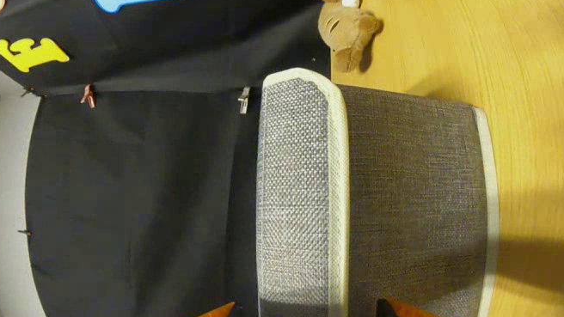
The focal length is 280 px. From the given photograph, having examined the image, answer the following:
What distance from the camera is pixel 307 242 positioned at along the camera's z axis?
0.134 m

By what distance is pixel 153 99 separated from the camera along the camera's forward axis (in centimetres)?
108.8

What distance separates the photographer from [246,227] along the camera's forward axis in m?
1.005

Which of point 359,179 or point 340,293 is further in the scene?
point 359,179

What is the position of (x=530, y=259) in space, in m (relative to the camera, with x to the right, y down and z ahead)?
(0.174, 0.076, 0.128)

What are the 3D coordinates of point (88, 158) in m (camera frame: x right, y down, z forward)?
(-0.883, -0.031, 1.074)

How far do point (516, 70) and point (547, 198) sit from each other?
11.4 centimetres

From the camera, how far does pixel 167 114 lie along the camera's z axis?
42.40 inches

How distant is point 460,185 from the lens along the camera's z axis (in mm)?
170

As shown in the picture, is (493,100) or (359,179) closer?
(359,179)

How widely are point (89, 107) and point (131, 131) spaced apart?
0.328 metres

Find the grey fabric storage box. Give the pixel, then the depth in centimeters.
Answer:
(416, 214), 15.8 centimeters

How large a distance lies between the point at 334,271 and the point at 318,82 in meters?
0.113

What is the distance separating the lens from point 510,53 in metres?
0.155

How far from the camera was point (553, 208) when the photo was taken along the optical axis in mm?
118

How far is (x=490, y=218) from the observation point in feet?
0.557

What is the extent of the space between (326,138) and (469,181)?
12.1 cm
